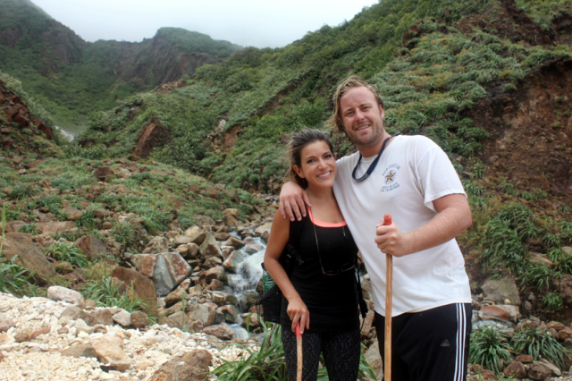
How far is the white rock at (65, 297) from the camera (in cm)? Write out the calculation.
Endpoints: (47, 290), (84, 301)
Actual size ≈ 39.6 cm
Size in the image = √((84 - 47)² + (301 - 290)²) = 39 px
Focal length ≈ 340 px
Distance from the camera = focal length × actual size / size in the image = 340 × 39.6 / 39 = 345.2 cm
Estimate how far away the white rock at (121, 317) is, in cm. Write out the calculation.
Endpoints: (112, 317), (130, 317)
Actual size ≈ 18.6 cm
Size in the image = 130 - 112 = 18 px
Distance from the camera = focal length × actual size / size in the image = 340 × 18.6 / 18 = 351.3 cm
